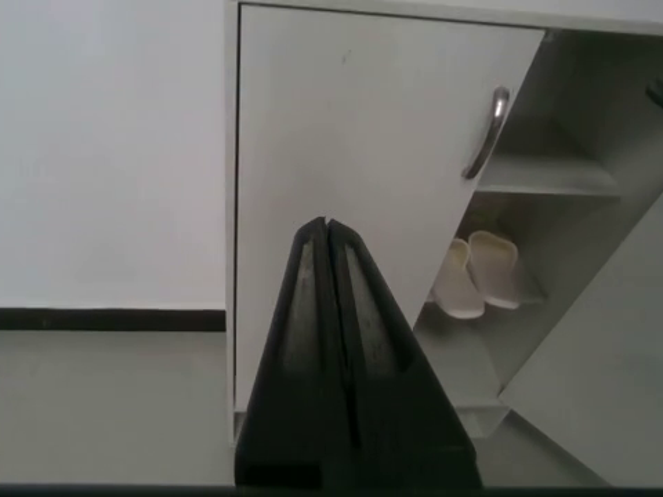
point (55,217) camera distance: 27 in
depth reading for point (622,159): 22 in
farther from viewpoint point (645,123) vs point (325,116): Point (645,123)
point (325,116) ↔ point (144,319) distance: 26 in
